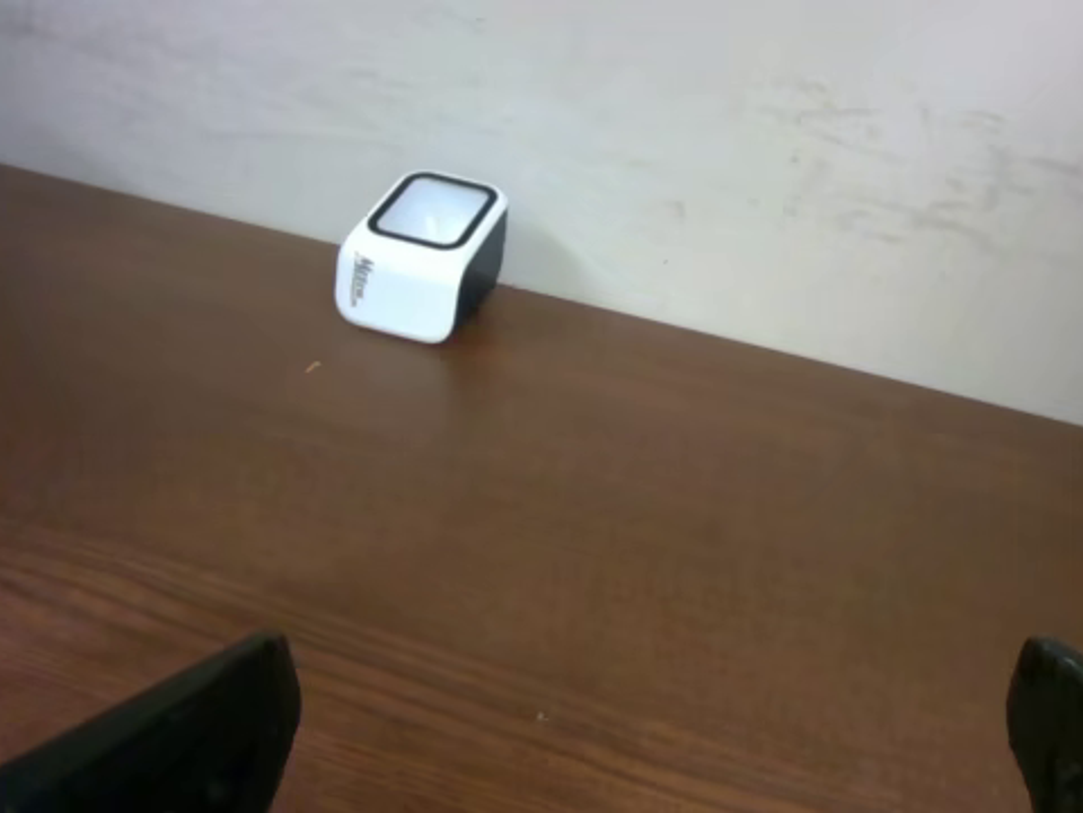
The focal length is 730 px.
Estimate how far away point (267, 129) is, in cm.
63.0
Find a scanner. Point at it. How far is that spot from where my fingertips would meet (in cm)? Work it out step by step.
Where the fingertips would meet: pixel (648, 672), depth ≈ 9.5 cm
Scanner: pixel (423, 256), depth ≈ 50.8 cm
Ahead = object depth - fingertip depth = 50.8 - 9.5 = 41.3 cm
Right of the fingertips ≈ -15.7 cm
Down from the fingertips ≈ -13.7 cm
Straight-line distance = √(ahead² + right² + down²) = √(41.3² + (-15.7)² + (-13.7)²) = 46.3 cm
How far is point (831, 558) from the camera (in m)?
0.401
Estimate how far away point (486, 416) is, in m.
0.462
